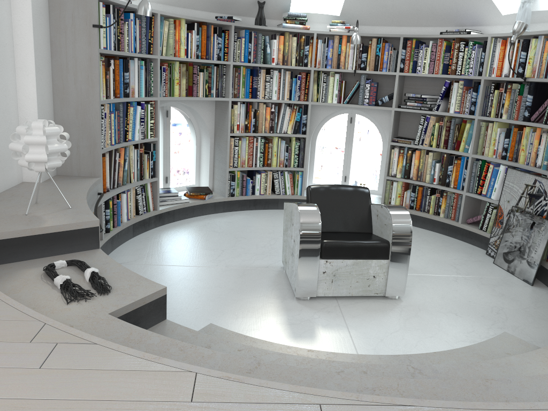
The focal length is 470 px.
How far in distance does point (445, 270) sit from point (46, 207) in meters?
3.17

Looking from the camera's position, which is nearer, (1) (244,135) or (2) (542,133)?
(2) (542,133)

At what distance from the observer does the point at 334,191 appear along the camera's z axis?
3.82 m

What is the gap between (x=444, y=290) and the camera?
3695 millimetres

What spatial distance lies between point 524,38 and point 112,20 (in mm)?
3681

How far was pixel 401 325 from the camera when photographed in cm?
312

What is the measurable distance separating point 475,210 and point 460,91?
1245 millimetres

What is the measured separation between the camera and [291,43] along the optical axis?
17.2 ft

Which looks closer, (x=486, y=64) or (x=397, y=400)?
(x=397, y=400)

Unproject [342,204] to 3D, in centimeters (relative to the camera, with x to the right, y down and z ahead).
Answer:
(54, 10, 378)

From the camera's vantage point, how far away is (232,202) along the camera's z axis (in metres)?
5.42

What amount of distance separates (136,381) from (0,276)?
1.36 m

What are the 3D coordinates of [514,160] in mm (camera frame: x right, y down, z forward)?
(2231, -282, 4400)

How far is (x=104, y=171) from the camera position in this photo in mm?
3903

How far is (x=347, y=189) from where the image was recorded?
3845 millimetres

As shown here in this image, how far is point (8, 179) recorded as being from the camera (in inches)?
126

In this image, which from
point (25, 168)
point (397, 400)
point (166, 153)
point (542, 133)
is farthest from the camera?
point (166, 153)

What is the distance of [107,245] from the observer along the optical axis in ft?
12.9

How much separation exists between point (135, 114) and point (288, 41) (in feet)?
6.43

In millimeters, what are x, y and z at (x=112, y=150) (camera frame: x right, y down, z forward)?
(-1375, -346, 4043)

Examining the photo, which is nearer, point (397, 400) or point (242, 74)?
point (397, 400)

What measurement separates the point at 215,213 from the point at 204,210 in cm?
16

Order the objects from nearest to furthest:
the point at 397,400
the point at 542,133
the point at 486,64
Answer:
the point at 397,400, the point at 542,133, the point at 486,64
